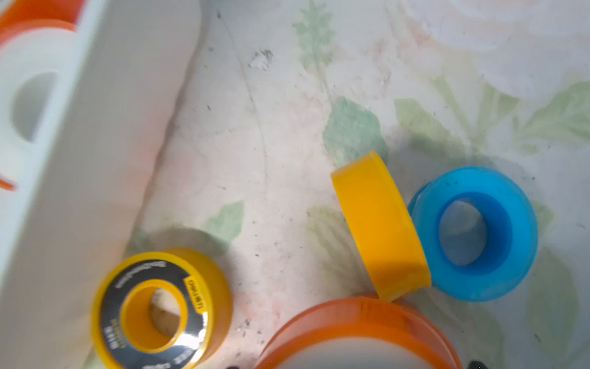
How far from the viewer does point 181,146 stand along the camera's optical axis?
169 millimetres

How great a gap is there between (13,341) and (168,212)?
2.73 inches

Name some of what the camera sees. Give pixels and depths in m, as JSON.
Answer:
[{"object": "yellow-black roll", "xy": [161, 316], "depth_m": 0.159}, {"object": "blue roll", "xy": [474, 234], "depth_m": 0.136}, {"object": "yellow roll", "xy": [379, 227], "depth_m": 0.107}]

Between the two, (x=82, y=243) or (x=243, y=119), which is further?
(x=243, y=119)

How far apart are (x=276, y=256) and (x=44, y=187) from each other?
8.8 cm

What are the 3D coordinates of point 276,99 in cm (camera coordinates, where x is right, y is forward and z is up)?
(-0.8, 16.4, 4.1)

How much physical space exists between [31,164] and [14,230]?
1.9 cm

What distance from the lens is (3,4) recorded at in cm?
16.1

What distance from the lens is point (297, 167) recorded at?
0.157 metres

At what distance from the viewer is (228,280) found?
155 mm

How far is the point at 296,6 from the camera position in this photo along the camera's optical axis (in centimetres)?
17.0

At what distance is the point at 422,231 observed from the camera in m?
0.121

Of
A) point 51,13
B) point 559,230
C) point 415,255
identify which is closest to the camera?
point 415,255

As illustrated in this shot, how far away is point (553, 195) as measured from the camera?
0.132 m

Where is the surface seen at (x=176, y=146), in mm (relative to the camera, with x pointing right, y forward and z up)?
(-60, 170, 18)

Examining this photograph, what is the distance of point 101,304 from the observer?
144 millimetres

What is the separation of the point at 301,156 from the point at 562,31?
0.502 ft

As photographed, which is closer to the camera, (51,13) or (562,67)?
(562,67)
